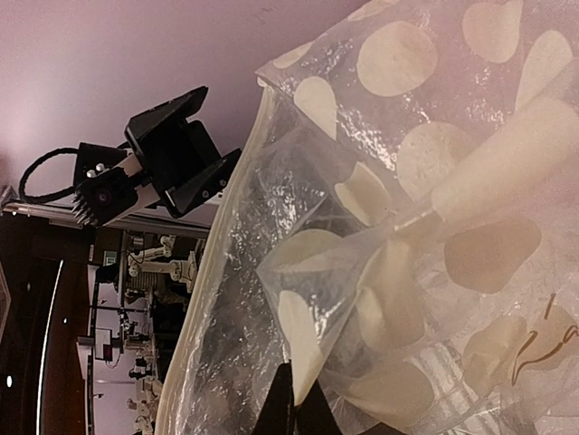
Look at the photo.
- Which sits closer to the camera, the surface at (75, 350) or the surface at (413, 131), in this frame?
- I'd say the surface at (413, 131).
- Which has the larger depth value, the surface at (202, 25) or the surface at (143, 365)?
- The farther one is the surface at (143, 365).
- Could you estimate how far the surface at (406, 148) is from the camera?
- The surface at (406, 148) sits about 0.14 metres away.
